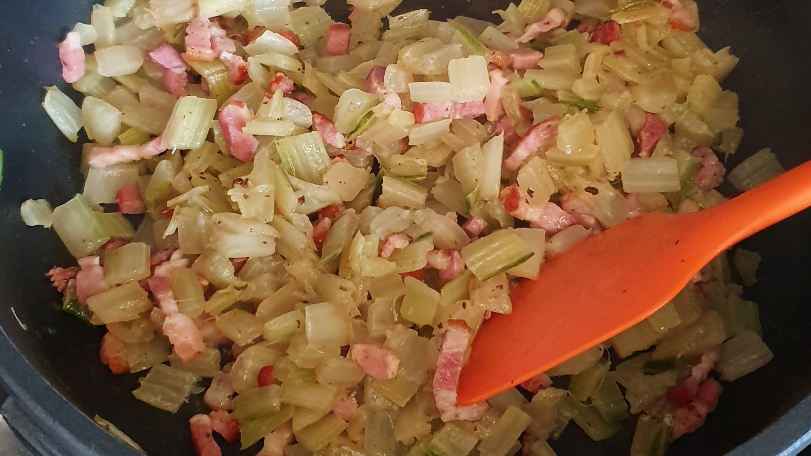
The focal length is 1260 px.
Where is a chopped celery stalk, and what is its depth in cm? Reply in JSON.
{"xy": [439, 455], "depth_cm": 42.9}
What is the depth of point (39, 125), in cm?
49.1
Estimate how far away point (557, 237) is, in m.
0.47
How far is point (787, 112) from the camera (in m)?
0.51
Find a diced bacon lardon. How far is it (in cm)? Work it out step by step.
Pixel: (452, 375)
Edges: (451, 319), (455, 418)
Apparent size = sqrt((455 - 451)^2 + (418 - 319)^2) = 99 px
Actual size: about 3.4 cm
Depth = focal length * actual size / apparent size = 1260 * 3.4 / 99 = 43.3 cm
